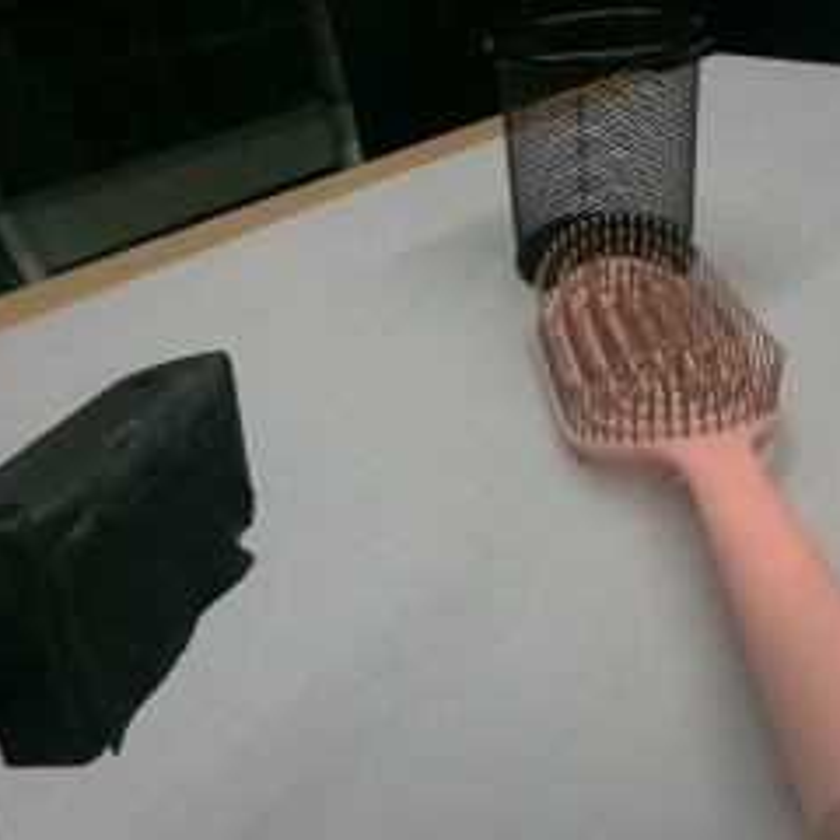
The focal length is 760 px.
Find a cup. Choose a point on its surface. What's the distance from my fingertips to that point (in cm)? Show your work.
Where the fingertips would meet: at (603, 433), depth ≈ 11.2 cm
Cup: at (600, 68), depth ≈ 27.4 cm
Ahead = object depth − fingertip depth = 27.4 − 11.2 = 16.2 cm
Right of the fingertips ≈ 1.3 cm
Down from the fingertips ≈ -13.0 cm
Total distance = √(ahead² + right² + down²) = √(16.2² + 1.3² + (-13.0)²) = 20.8 cm
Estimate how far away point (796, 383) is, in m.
0.267
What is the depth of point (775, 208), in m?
0.389
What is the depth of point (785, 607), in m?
0.156
